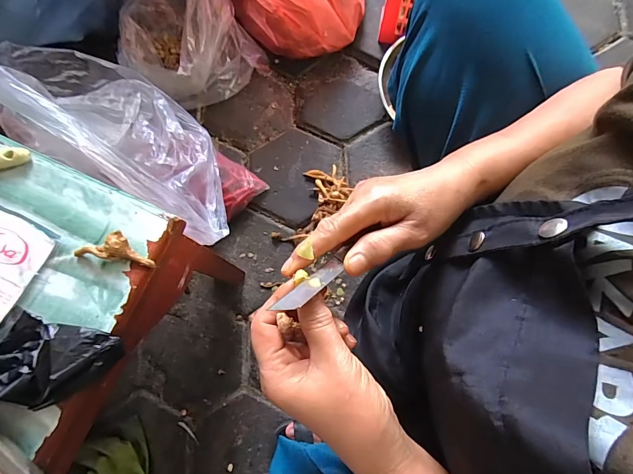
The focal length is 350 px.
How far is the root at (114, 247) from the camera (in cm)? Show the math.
Edges: (74, 251), (155, 264)
Real size ≈ 8.0 cm
Apparent size = √((155 - 74)² + (264 - 251)²) = 82 px
Depth = focal length · real size / apparent size = 350 · 8.0 / 82 = 34.1 cm
